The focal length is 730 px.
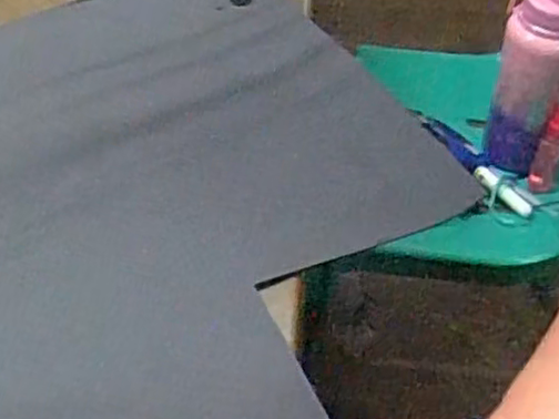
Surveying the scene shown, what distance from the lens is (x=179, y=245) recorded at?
43.7 centimetres

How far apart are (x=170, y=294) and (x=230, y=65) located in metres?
0.208

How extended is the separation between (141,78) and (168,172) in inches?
3.68

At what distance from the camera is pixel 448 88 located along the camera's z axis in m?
1.045

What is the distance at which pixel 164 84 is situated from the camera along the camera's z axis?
1.744 ft

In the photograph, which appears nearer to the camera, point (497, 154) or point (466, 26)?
point (497, 154)

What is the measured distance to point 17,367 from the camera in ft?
1.252

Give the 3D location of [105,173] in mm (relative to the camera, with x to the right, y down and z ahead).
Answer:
(-112, -23, 469)

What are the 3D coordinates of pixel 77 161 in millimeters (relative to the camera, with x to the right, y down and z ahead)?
(-132, -31, 472)

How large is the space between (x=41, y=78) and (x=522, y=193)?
0.615 metres

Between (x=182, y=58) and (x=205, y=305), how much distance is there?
21.8 centimetres

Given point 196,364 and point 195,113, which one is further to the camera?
point 195,113

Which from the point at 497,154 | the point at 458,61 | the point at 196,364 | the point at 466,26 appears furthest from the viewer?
the point at 466,26

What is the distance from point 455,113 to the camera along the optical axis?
1.068 metres

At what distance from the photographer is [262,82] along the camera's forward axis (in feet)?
1.783

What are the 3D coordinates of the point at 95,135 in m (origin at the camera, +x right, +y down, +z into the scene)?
(-0.123, -0.049, 0.486)

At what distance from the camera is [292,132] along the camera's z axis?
514mm

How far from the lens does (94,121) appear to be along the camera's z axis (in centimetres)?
49.3

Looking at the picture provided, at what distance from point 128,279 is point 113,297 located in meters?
0.014

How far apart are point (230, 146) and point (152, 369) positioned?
6.98 inches

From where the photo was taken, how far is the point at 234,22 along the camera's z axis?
578mm

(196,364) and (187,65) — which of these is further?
(187,65)

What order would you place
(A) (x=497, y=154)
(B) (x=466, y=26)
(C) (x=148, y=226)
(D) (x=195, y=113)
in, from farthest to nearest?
(B) (x=466, y=26) > (A) (x=497, y=154) > (D) (x=195, y=113) > (C) (x=148, y=226)
